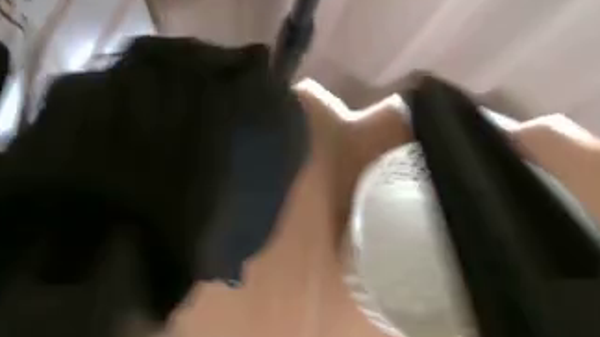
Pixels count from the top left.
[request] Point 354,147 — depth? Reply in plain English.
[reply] Approximately 1.40 meters.
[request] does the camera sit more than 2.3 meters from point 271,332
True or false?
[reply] False
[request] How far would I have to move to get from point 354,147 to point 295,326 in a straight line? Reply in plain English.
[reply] Just about 0.42 meters.
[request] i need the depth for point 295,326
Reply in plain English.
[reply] Roughly 1.27 meters.
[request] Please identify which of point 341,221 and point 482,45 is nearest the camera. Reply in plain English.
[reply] Closer: point 482,45
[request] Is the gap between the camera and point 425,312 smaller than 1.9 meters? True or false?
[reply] True
